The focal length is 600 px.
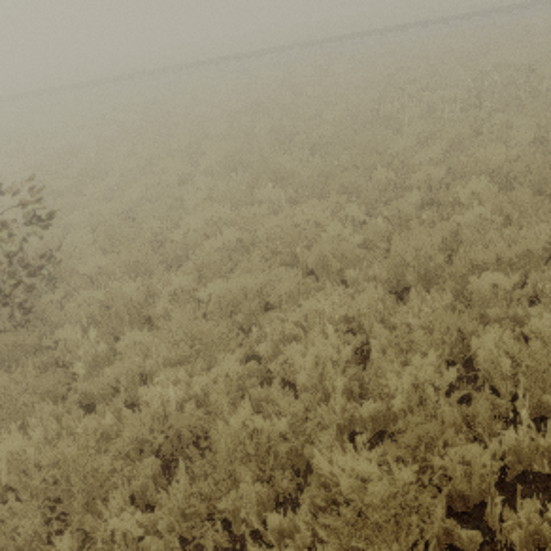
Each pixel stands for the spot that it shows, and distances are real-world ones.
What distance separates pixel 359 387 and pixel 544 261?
281 cm

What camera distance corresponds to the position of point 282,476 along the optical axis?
5.19 meters

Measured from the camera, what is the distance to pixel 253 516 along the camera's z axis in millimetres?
4735

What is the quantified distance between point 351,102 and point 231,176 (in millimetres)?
4593

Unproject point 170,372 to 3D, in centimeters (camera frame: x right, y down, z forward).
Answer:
(-98, 90, 654)

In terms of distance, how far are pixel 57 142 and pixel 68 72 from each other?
93.1 feet

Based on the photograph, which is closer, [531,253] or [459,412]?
[459,412]

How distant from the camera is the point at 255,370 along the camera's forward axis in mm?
6640

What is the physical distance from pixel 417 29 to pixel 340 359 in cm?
2683

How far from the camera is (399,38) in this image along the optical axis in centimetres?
2775

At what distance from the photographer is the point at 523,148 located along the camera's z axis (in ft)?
32.3

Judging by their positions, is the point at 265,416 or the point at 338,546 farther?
the point at 265,416

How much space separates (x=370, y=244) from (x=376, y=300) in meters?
2.06

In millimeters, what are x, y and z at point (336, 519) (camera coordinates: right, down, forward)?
(412, 1446, 4015)

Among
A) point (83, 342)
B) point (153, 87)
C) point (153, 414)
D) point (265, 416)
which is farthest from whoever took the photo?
point (153, 87)

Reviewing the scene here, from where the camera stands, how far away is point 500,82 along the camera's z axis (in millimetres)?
14853

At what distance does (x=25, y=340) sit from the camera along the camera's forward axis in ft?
24.8

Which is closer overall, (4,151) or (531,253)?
(531,253)

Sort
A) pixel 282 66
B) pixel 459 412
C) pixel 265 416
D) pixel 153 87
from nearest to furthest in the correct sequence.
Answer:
pixel 459 412, pixel 265 416, pixel 282 66, pixel 153 87

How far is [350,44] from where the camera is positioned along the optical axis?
28.7 m

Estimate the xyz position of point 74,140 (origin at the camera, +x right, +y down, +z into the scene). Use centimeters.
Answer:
(-618, -436, 1970)

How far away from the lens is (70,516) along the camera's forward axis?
18.0ft
